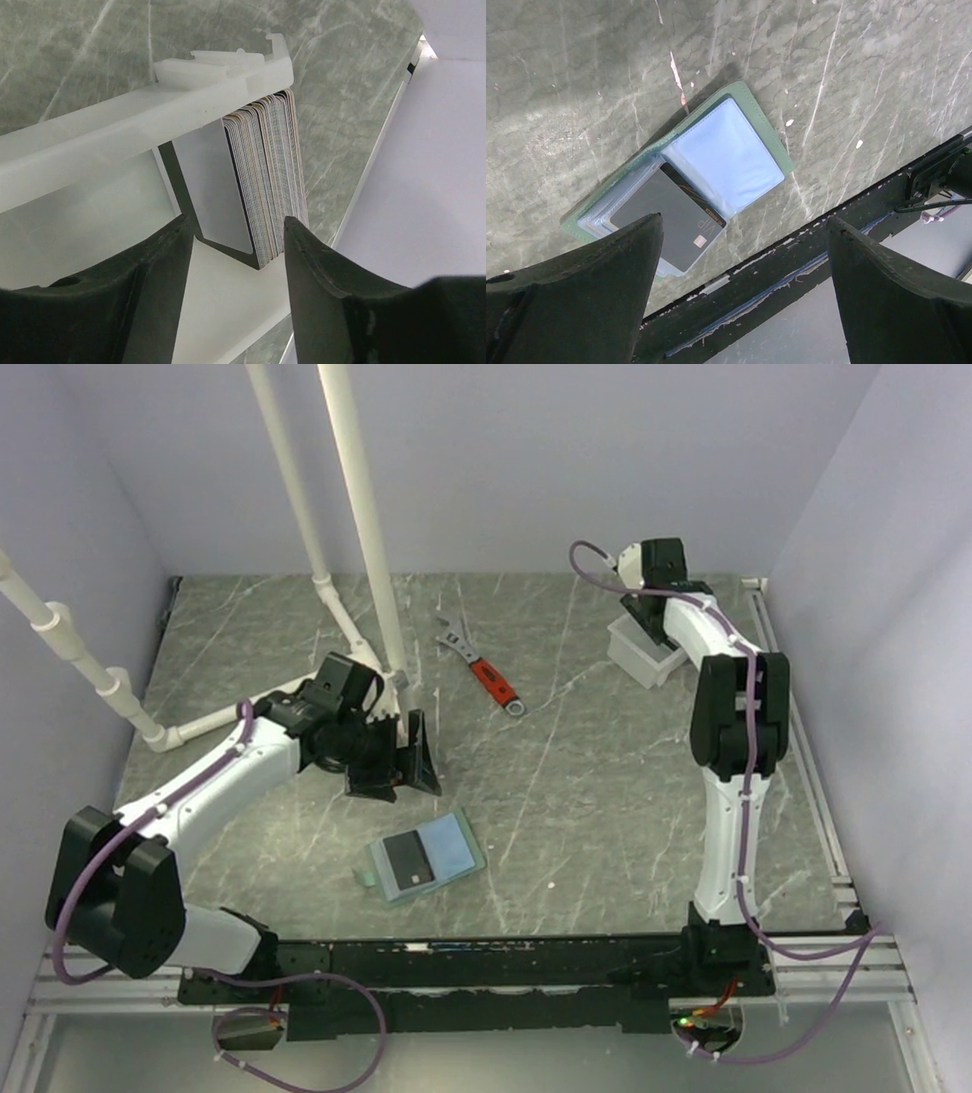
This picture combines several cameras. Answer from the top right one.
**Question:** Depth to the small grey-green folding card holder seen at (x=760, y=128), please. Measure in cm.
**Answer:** 25.1cm

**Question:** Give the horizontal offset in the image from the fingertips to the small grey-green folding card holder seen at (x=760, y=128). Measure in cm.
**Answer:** 0.8cm to the right

